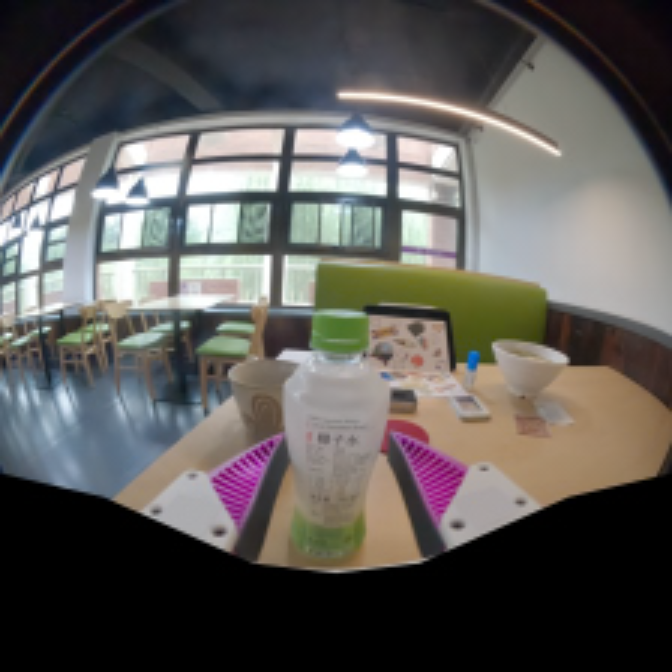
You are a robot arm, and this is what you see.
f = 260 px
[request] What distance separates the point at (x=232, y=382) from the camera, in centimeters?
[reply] ~31.7 centimeters.
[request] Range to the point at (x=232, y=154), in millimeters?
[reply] ~2639 millimeters.
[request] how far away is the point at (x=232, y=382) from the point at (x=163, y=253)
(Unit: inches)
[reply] ~135.8 inches.
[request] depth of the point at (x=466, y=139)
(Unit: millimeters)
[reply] ~2367 millimeters.
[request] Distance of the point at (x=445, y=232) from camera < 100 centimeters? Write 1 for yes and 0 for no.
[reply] 0
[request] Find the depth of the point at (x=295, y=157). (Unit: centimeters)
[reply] ~273.1 centimeters.
